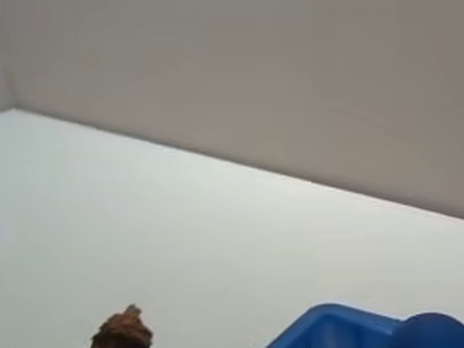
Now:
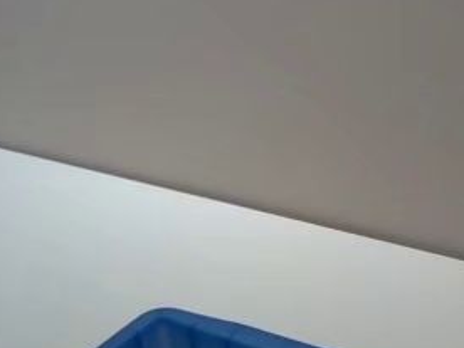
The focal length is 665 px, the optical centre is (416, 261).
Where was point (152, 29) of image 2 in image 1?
[293, 23]
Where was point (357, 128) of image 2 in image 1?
out of view
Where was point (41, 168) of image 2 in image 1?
[184, 162]
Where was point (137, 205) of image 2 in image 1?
[276, 197]
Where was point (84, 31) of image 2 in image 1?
[227, 27]
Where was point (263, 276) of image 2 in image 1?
[405, 269]
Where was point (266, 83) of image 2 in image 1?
[406, 74]
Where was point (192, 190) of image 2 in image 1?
[327, 182]
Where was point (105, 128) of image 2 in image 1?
[243, 122]
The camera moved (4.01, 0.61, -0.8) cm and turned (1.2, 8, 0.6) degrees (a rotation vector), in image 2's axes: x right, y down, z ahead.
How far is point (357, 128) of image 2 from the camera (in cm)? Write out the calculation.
Same point in image 1: out of view, so can't triangulate
Estimated depth ≈ 55.7 cm
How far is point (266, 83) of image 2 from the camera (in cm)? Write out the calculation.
Same point in image 1: (406, 74)
Lens distortion: small
With the camera's turn undone = (406, 74) rotated by (-1.2, -8, -0.6) degrees = (311, 87)
Disparity in x = 311 - 266 = 45 px
Pixels from centre = 311 - 416 = -105 px
Depth = (focal length * move right - pixels from centre * move ahead) / disparity = (665 * 4.01 - (-105) * (-0.8)) / 45 = (2666.65 - 84) / 45 = 2582.65 / 45 = 57.4 cm
